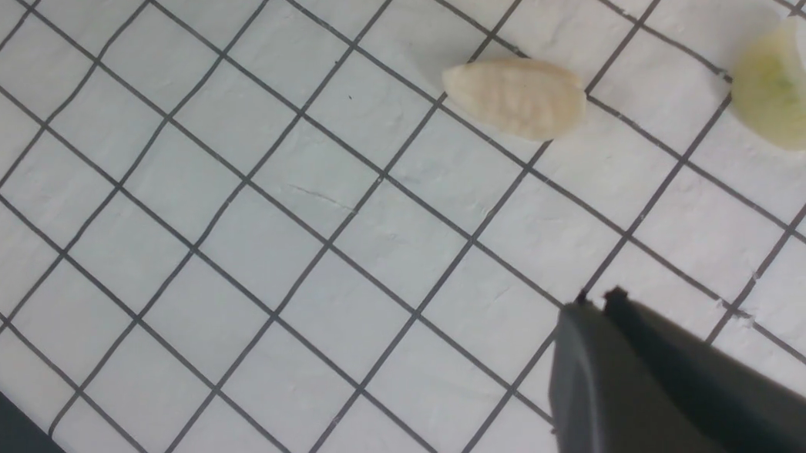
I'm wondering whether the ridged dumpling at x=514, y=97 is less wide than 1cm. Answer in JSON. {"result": false}
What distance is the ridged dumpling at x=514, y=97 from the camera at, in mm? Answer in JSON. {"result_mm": 292}
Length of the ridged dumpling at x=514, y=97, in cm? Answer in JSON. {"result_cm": 5.9}
